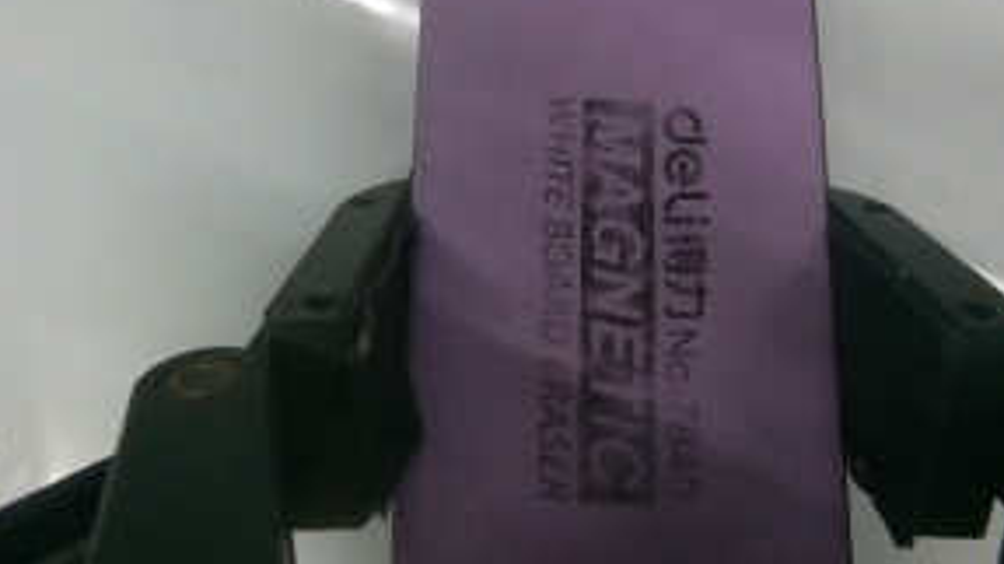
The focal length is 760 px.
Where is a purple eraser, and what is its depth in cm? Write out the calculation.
Location: (620, 492)
Edges: (418, 248), (823, 248)
Apparent span = 823 - 418 = 405 px
Actual span ≈ 4.5 cm
Depth = focal length × actual span / apparent span = 760 × 4.5 / 405 = 8.4 cm
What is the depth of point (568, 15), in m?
0.09
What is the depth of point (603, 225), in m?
0.09
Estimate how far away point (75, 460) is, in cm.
11.1
